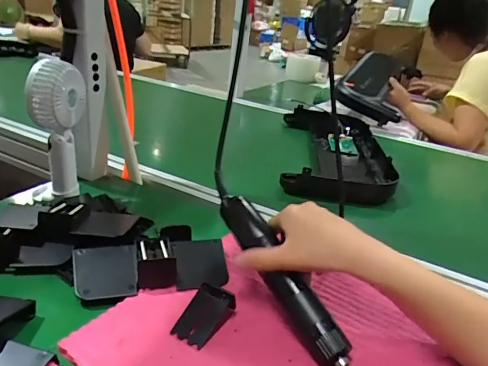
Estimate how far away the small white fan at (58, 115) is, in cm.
55.1
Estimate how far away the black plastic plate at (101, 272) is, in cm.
43.7
